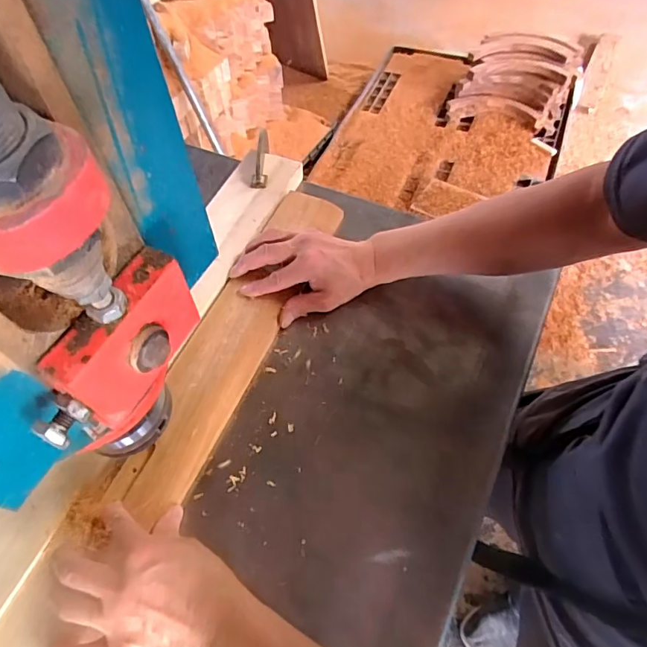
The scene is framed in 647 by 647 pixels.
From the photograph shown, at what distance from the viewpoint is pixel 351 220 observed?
621 millimetres

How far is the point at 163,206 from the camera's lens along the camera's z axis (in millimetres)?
205

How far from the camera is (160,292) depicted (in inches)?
7.36

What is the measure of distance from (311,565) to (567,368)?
1347 millimetres

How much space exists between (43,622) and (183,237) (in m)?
0.354

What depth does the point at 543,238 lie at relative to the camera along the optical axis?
18.56 inches

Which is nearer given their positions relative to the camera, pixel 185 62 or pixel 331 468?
pixel 331 468

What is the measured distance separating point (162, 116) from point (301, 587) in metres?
0.380

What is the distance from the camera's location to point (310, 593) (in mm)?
398

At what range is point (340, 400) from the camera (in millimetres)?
488

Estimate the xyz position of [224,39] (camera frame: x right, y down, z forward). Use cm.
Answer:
(-31.8, -89.2, 144.8)

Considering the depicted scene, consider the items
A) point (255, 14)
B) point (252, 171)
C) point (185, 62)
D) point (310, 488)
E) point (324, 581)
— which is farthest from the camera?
point (255, 14)

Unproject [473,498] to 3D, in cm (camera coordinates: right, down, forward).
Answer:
(13.5, 16.1, 44.3)

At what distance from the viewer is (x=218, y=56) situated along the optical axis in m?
1.449

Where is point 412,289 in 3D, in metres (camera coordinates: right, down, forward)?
(0.101, -0.040, 0.563)

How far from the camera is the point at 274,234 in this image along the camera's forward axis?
527mm

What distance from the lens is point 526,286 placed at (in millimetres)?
554

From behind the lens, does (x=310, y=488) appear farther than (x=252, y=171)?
No

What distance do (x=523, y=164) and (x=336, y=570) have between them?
68.71 inches

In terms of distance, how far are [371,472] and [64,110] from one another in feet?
1.302

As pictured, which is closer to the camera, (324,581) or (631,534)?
(631,534)

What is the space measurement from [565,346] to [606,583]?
1.306 meters

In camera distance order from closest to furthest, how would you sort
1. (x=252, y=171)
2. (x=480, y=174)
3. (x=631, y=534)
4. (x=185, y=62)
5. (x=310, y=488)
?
(x=631, y=534) → (x=310, y=488) → (x=252, y=171) → (x=185, y=62) → (x=480, y=174)
